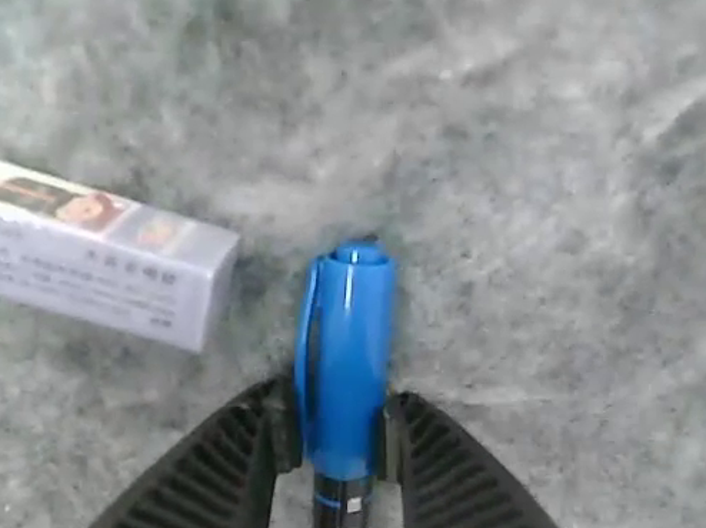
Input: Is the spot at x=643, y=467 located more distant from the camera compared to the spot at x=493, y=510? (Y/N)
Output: Y
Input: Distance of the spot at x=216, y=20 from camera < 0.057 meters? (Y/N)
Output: N
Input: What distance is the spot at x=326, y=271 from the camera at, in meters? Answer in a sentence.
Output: It's roughly 0.115 meters from the lens.
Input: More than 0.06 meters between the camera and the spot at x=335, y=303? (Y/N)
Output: Y
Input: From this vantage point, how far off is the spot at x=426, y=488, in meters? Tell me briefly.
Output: Somewhere near 0.098 meters.
